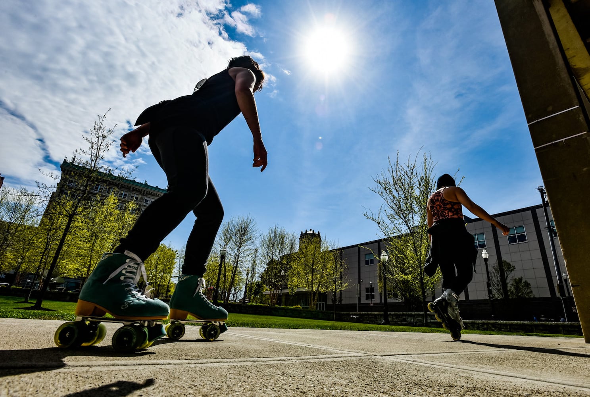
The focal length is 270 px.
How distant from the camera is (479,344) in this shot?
2.74m

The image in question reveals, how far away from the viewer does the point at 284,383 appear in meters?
0.76

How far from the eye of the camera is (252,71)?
2.53 m

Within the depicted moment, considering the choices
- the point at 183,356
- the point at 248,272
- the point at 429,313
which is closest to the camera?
the point at 183,356

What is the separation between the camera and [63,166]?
49.5 meters

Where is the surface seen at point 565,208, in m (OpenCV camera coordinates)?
(2.40, 0.09, 2.43)

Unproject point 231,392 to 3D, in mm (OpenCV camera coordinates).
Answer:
(-150, 457, 648)

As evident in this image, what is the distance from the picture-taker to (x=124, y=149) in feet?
6.95

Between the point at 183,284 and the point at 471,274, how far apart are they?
11.9ft

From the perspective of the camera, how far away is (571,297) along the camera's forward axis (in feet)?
76.8

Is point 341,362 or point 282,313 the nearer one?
point 341,362

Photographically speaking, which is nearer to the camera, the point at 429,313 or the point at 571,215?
the point at 571,215

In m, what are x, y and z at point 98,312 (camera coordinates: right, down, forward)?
(-0.91, 0.53, 1.27)

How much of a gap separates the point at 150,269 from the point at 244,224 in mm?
13710

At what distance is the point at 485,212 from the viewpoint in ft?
11.5

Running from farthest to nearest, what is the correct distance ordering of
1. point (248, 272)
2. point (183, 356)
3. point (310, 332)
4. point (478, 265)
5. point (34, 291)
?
point (248, 272) > point (478, 265) > point (34, 291) > point (310, 332) > point (183, 356)

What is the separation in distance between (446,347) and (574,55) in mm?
3207

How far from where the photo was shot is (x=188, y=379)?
737 millimetres

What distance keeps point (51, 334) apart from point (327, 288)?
35.0m

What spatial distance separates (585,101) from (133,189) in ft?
242

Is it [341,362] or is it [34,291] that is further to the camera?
[34,291]

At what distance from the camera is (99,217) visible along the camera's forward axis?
71.1 feet

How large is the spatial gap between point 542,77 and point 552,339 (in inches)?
183
